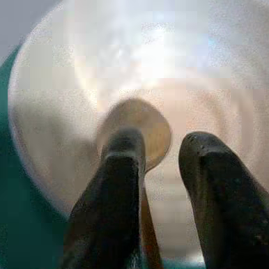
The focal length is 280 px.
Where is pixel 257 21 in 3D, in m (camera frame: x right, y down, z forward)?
(0.065, -0.060, 0.144)

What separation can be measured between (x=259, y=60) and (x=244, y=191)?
0.350 ft

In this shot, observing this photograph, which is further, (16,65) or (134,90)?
(134,90)

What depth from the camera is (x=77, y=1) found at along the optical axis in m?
0.14

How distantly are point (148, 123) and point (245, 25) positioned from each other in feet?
0.25

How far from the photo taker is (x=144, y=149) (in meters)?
0.10

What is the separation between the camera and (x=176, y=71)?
0.562ft

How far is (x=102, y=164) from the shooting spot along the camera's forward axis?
7.8 cm

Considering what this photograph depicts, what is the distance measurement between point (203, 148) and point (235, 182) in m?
0.02

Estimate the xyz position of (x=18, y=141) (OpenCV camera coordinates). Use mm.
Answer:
(-48, 3, 118)

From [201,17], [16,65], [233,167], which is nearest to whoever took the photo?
[233,167]

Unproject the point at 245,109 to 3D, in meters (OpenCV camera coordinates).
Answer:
(0.061, -0.014, 0.155)

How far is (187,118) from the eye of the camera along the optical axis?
0.17 meters

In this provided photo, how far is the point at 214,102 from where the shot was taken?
0.540 feet

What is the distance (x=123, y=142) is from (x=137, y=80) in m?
0.09

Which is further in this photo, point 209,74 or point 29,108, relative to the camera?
point 209,74

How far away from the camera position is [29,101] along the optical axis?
131 millimetres

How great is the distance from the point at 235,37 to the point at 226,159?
0.10 meters

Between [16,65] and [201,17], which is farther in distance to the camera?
[201,17]

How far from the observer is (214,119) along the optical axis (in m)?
0.16

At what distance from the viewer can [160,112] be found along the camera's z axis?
169mm

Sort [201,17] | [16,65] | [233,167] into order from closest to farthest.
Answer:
[233,167], [16,65], [201,17]

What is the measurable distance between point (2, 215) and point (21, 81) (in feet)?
0.21
